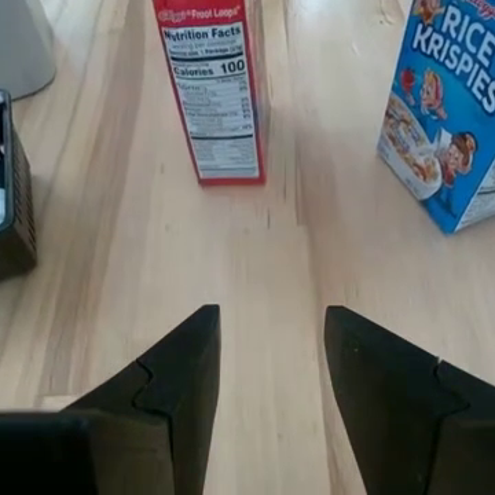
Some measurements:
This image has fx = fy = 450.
which way from the jaws is the red cereal box near 211,33 in the image, right or left? Answer: left
If we drive the gripper forward 6.8 cm, do the fingertips stop short of the point where they'd be even with the red cereal box near 211,33? Reply YES or NO. Answer: YES
